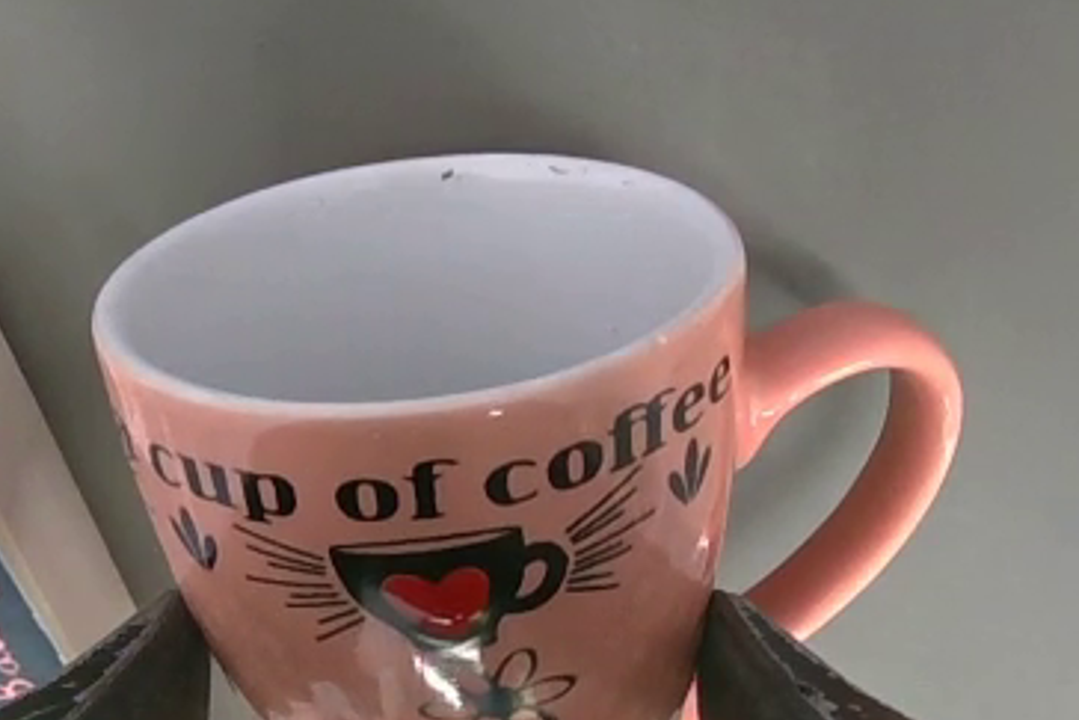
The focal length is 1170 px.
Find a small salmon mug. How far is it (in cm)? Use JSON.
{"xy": [446, 404], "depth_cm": 10.1}
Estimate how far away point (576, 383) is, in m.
0.102
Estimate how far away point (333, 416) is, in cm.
10.0
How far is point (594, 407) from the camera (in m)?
0.104
